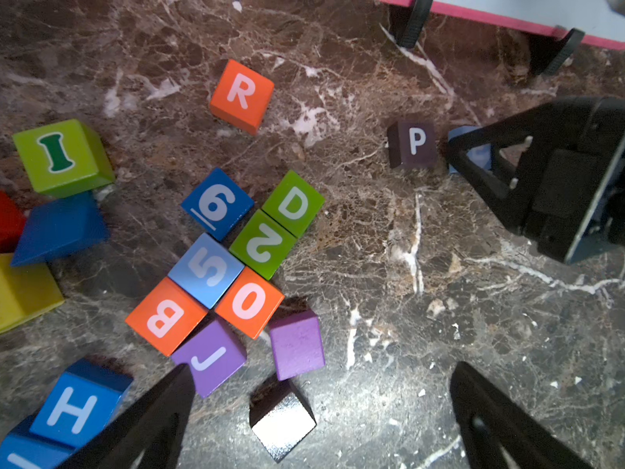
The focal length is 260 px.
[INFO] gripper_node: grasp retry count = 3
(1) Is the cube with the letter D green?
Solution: Yes, the cube with the letter D is green.
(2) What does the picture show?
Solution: Colourful cubes, many marked with letters or numbers, are scattered on a brown marbled surface, with black gripper parts at the edges.
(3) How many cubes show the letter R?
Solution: One cube shows the letter R.
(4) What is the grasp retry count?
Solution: The grasp retry count is 3.
(5) From where the camera sits, does the plain purple cube at (297, 345) lie nearer than the spot at (372, 213)?
Solution: Yes.
